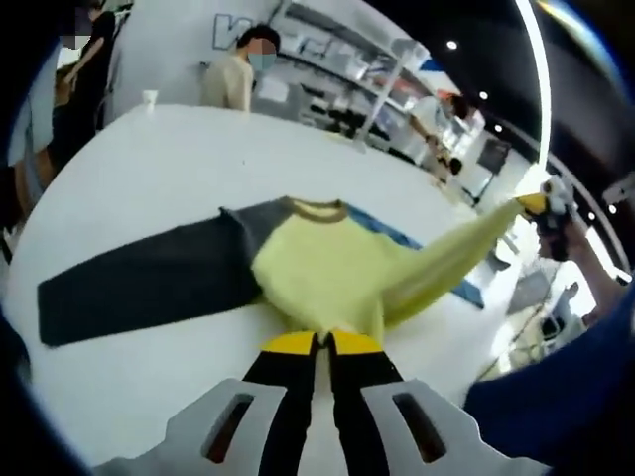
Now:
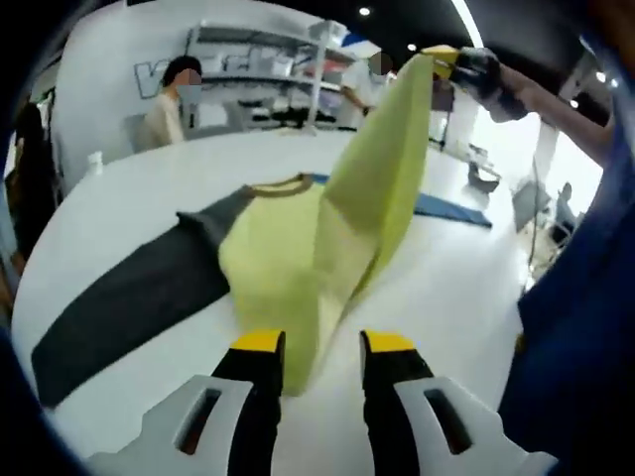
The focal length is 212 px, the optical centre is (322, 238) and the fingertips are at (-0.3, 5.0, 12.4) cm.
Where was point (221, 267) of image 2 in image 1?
[250, 279]
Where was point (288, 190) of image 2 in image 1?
[323, 217]
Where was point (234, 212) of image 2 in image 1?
[271, 225]
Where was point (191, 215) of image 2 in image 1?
[232, 214]
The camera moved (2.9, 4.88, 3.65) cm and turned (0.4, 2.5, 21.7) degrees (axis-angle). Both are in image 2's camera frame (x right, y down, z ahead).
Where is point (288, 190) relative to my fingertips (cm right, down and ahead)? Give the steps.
In image 1: (323, 217)
Lens distortion: small
Without the rotation = (323, 217) rotated by (-0.4, -2.5, -21.7) degrees = (306, 221)
Disparity in y = 221 − 190 = 31 px
Pixels from centre = 221 − 238 = -17 px
Depth = (focal length × move down − pixels from centre × move ahead) / disparity = (212 × 4.88 − (-17) × 3.65) / 31 = (1034.56 − (-62.05)) / 31 = 1096.61 / 31 = 35.4 cm
Right of the camera ≈ -5.9 cm
Down from the camera ≈ -8.1 cm
From the fingertips = (right, down, depth) − fingertips = (-5.9, -8.1, 35.4) − (-0.3, 5.0, 12.4) = (-5.6, -13.1, 23.0) cm
Between the fingers? no
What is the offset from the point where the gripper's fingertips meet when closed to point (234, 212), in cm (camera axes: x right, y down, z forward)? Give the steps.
In image 1: (271, 225)
Lens distortion: small
Without the rotation = (271, 225) rotated by (-0.4, -2.5, -21.7) degrees = (260, 248)
Disparity in y = 248 − 212 = 36 px
Pixels from centre = 248 − 238 = 10 px
Depth = (focal length × move down − pixels from centre × move ahead) / disparity = (212 × 4.88 − 10 × 3.65) / 36 = (1034.56 − 36.5) / 36 = 998.06 / 36 = 27.7 cm
Right of the camera ≈ -12.3 cm
Down from the camera ≈ -3.6 cm
From the fingertips = (right, down, depth) − fingertips = (-12.3, -3.6, 27.7) − (-0.3, 5.0, 12.4) = (-12.0, -8.6, 15.3) cm
Between the fingers? no
